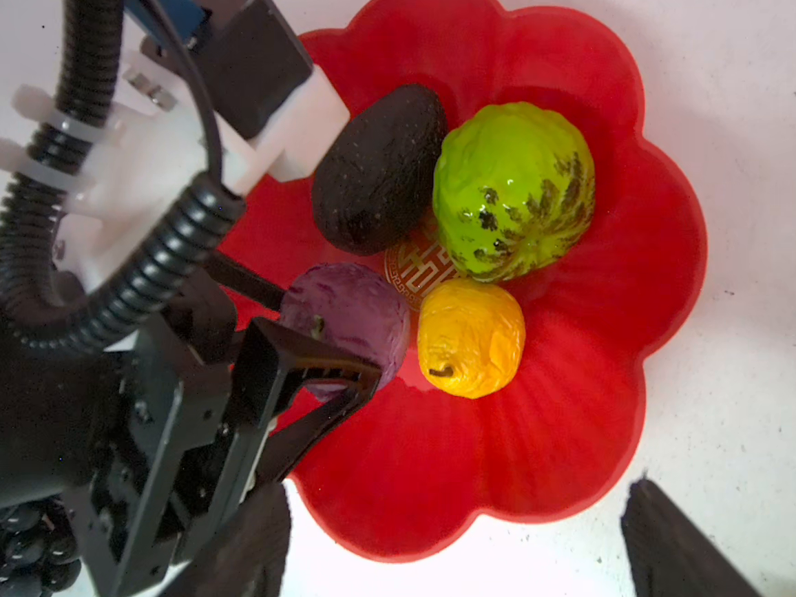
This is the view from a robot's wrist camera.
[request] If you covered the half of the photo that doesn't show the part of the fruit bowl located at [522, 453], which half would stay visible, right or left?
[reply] right
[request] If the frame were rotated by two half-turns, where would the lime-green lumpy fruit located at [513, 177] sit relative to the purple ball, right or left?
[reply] right
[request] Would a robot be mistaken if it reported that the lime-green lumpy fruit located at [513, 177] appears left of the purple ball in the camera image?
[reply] yes
